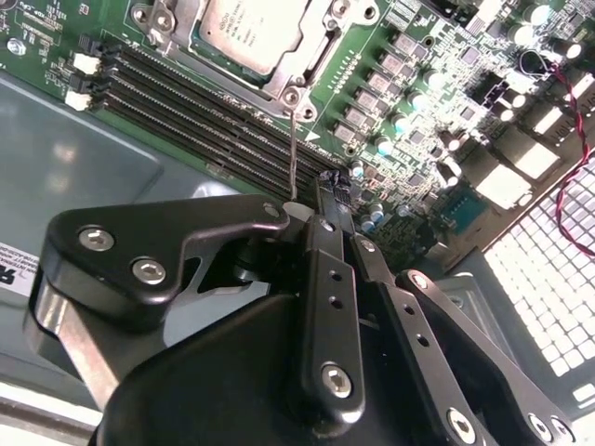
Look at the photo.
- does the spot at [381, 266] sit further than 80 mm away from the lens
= Yes.
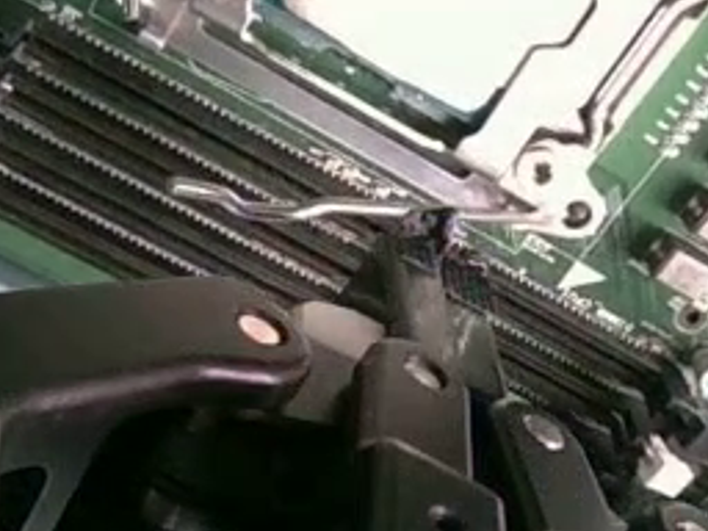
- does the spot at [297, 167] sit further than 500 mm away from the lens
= No.
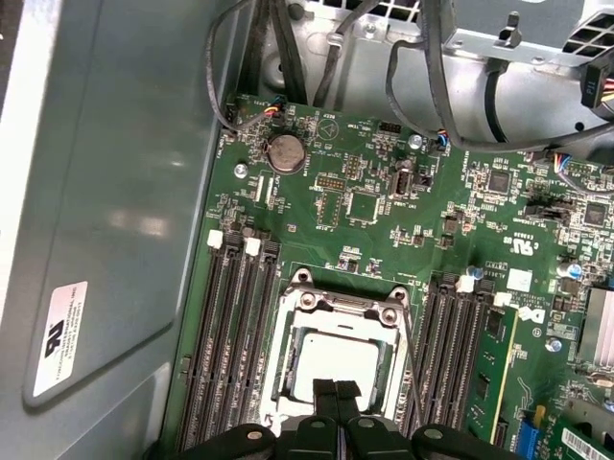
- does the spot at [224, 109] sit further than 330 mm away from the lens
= No.
